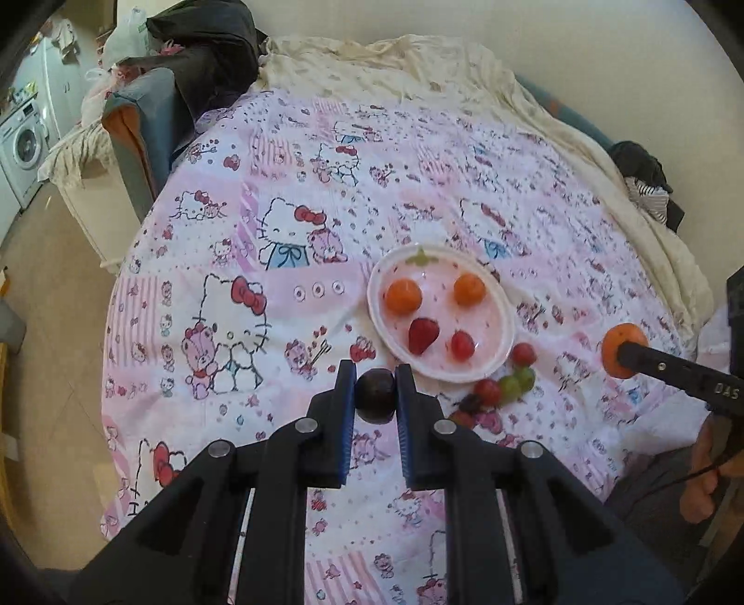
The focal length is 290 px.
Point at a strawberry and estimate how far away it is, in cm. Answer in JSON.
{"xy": [422, 335], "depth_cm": 31.3}
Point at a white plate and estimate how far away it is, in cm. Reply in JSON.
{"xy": [505, 321], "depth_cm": 35.4}
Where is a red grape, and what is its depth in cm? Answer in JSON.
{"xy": [461, 345], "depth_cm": 31.9}
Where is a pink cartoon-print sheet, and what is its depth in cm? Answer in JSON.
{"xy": [288, 242], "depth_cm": 34.1}
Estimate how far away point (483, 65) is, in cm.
99.9
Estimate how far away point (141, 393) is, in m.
0.203
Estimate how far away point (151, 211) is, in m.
0.274
